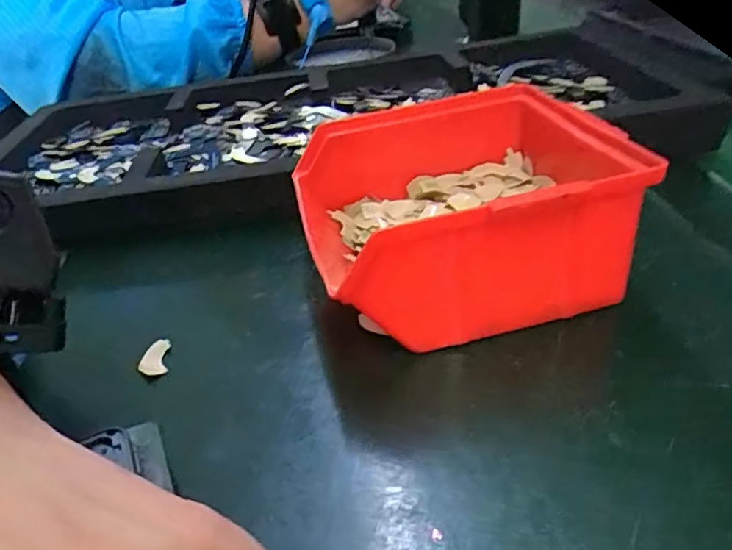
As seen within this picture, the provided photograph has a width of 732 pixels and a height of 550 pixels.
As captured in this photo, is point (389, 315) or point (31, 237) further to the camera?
point (389, 315)

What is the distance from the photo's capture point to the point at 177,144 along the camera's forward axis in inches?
16.56

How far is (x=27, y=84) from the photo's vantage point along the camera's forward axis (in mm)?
513

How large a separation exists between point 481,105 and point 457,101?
0.013m

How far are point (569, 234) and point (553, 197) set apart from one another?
0.024m

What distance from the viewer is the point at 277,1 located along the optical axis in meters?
0.561

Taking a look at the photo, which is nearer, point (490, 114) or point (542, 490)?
point (542, 490)

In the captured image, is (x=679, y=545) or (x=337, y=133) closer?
(x=679, y=545)

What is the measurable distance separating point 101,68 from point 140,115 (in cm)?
6.0

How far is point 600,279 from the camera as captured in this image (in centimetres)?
23.5

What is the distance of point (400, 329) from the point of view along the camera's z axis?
23.0 centimetres

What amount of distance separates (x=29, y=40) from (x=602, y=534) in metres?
0.549

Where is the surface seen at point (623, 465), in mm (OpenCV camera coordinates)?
(83, 61, 186)

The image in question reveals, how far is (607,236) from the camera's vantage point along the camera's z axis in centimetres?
22.1

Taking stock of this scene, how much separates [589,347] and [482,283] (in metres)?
0.052

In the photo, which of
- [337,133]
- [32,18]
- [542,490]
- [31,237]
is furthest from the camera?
[32,18]

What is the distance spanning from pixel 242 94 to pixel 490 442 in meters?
0.389

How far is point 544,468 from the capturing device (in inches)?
7.41

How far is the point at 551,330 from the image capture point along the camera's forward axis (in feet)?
0.789

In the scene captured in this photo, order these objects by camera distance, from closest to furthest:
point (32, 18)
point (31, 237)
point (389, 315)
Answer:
1. point (31, 237)
2. point (389, 315)
3. point (32, 18)

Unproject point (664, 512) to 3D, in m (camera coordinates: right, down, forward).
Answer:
(0.090, 0.071, 0.173)

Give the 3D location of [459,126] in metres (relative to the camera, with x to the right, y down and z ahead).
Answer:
(0.050, -0.079, 0.306)

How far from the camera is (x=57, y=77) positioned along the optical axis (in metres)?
0.494
